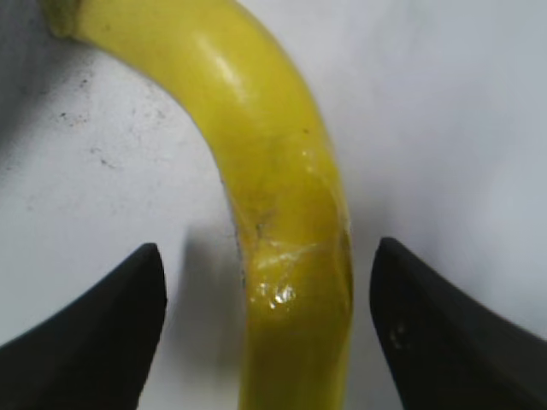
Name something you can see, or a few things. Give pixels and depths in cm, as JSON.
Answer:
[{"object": "banana", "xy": [273, 172], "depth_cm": 10.2}]

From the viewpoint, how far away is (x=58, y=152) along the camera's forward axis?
128 millimetres

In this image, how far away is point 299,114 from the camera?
10.5 cm

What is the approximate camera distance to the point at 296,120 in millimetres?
104

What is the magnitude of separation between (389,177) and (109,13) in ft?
0.303

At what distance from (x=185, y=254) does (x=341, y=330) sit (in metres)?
0.056

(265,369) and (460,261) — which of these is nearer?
(265,369)

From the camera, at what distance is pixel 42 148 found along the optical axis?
127mm

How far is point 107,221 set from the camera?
13.1 cm

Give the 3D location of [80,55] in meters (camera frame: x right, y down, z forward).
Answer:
(-0.057, -0.040, 0.125)

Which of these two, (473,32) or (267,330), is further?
(473,32)

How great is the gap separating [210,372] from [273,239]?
0.213 ft

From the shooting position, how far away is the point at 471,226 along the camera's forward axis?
138 mm

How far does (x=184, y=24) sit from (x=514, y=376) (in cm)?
9.8

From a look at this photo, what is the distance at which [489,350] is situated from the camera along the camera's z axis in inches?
2.72

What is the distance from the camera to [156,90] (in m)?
0.127

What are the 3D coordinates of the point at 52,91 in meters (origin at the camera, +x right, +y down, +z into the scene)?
(-0.066, -0.029, 0.126)
